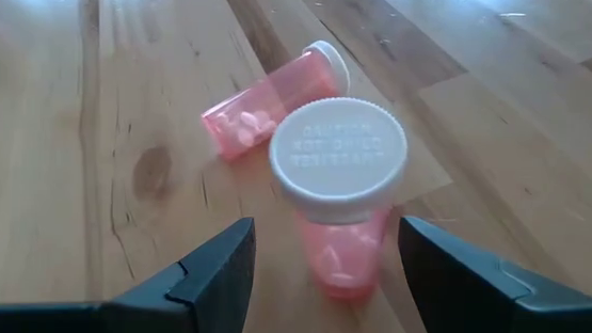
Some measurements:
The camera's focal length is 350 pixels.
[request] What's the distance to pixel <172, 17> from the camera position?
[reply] About 9.2 in.
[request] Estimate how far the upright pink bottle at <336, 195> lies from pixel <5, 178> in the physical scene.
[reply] About 6.8 in.
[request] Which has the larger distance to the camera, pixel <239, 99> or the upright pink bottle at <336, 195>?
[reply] Pixel <239, 99>.
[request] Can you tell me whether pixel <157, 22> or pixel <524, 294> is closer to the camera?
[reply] Pixel <524, 294>.
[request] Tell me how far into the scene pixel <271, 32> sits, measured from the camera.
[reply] About 8.1 in.
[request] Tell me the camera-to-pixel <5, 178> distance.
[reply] About 6.3 in.
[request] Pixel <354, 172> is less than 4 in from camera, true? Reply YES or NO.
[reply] YES.
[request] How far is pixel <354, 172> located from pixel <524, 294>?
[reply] About 1.5 in.
